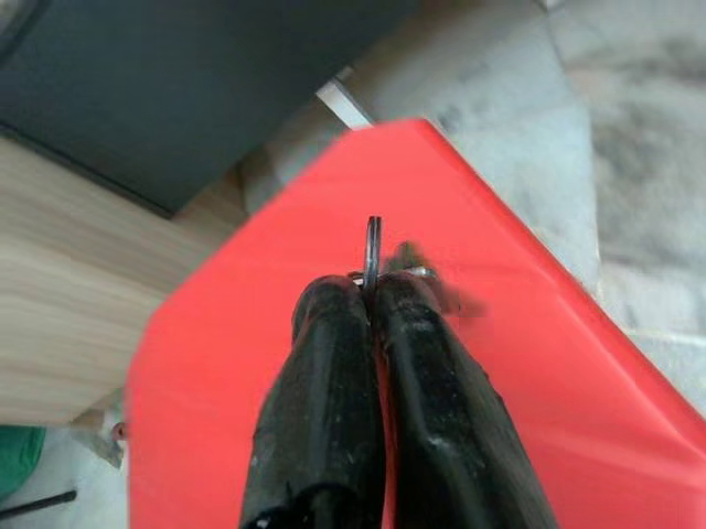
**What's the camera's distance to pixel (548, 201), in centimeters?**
66.3 centimeters

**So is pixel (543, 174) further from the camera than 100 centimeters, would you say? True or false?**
false

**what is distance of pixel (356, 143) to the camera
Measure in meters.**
0.246 meters

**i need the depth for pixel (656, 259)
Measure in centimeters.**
55.2 centimeters

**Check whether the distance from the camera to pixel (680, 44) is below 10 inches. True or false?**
false

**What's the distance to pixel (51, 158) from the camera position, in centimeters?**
66.2 centimeters

